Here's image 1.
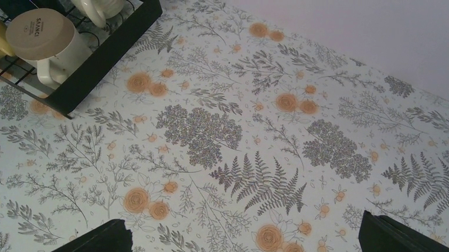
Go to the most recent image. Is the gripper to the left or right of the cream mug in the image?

Right

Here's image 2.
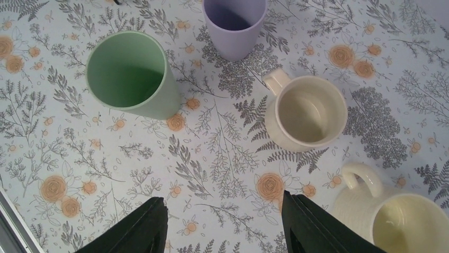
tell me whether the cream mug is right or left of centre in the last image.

Right

